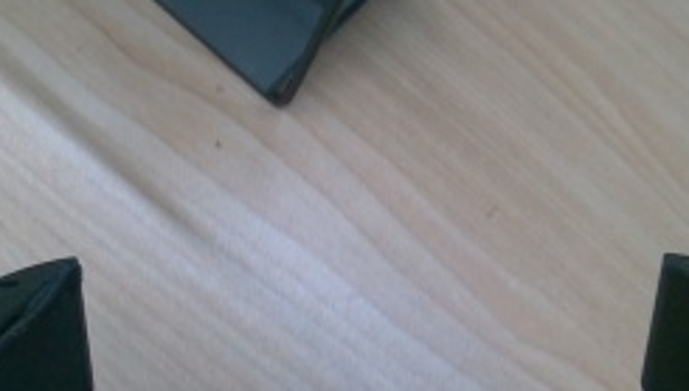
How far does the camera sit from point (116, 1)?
6.78 inches

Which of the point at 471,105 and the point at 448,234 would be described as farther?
the point at 471,105

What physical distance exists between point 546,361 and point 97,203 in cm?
12.9

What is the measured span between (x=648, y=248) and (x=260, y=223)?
13.4 centimetres

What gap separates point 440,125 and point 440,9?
5.1 cm

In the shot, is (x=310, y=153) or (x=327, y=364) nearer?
(x=327, y=364)

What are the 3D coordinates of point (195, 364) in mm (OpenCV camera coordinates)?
(-34, 39, 136)

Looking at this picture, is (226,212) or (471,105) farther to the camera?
(471,105)

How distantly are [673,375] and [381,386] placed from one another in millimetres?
79

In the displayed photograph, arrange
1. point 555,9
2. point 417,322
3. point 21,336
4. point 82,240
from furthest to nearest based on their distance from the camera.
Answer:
1. point 555,9
2. point 417,322
3. point 82,240
4. point 21,336

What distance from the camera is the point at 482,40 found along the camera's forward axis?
0.740 ft

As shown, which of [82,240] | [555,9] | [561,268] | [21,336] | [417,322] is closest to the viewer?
[21,336]

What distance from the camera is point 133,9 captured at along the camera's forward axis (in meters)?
0.173

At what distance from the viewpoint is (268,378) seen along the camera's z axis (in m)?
0.141

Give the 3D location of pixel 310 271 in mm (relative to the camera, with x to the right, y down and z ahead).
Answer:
(-9, 20, 158)

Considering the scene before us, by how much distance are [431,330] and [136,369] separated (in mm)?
77

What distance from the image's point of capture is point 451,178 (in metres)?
0.190

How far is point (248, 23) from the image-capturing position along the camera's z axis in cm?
18.0

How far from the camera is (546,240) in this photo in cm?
19.4

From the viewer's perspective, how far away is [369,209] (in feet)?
0.569

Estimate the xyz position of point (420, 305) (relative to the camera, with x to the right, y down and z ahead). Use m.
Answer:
(0.020, 0.030, 0.166)

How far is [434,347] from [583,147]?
101 mm

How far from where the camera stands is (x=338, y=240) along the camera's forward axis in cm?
16.5
